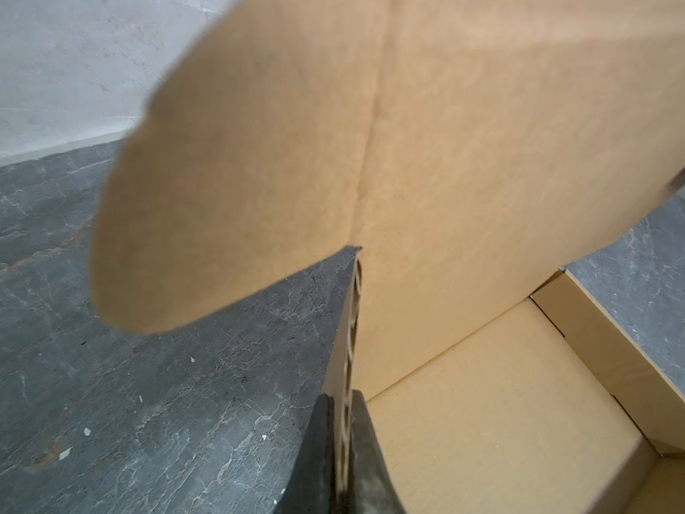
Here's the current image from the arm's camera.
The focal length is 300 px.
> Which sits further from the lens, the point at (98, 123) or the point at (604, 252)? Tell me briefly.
Looks like the point at (604, 252).
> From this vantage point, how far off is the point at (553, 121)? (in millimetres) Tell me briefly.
67 mm or so.
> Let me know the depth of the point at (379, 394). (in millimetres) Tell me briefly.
248 mm.
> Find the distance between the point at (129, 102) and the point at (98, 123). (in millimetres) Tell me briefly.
About 40 mm, straight-line.
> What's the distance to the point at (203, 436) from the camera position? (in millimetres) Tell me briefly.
221 mm.
